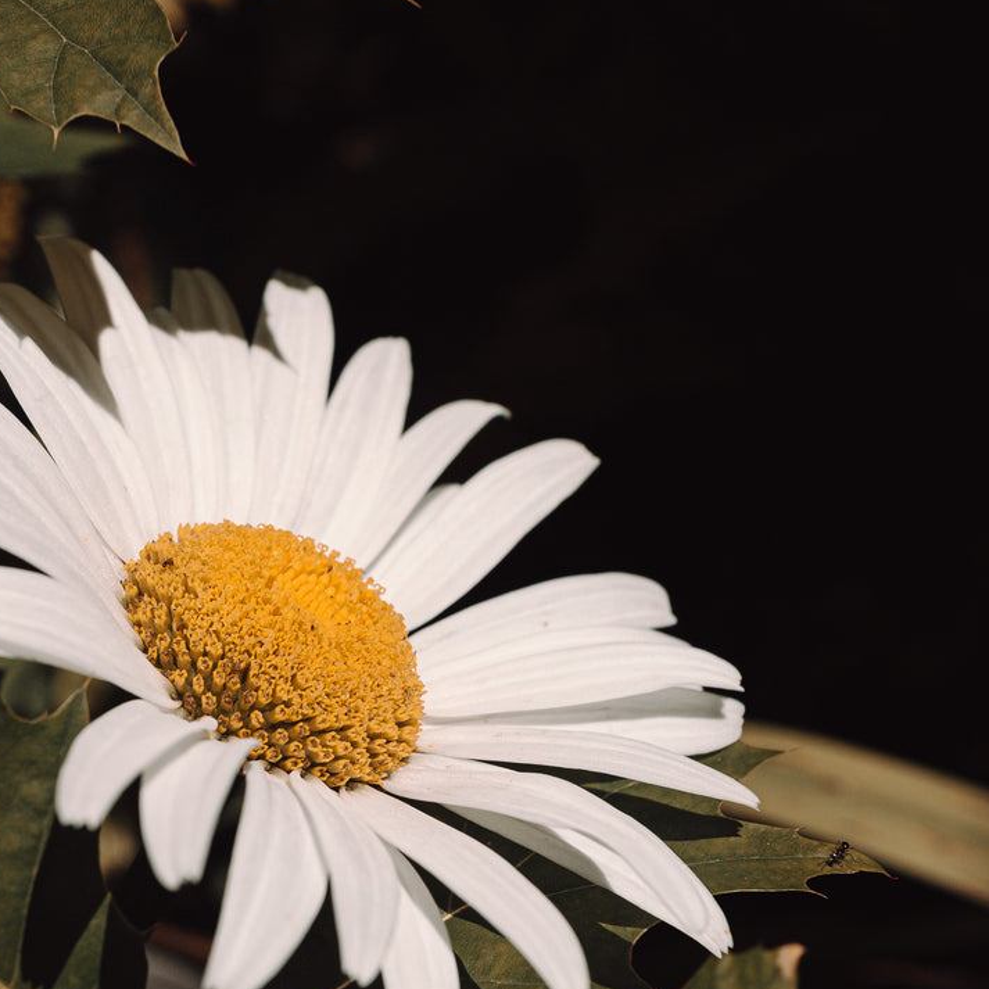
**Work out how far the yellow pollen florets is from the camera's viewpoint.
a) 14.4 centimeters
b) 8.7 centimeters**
a

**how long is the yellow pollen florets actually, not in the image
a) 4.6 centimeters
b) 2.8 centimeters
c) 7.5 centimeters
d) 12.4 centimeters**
b

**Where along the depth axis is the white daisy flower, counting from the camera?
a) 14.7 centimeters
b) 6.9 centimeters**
a

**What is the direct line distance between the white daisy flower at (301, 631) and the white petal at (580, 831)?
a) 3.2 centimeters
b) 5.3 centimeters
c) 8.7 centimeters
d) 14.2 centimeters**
a

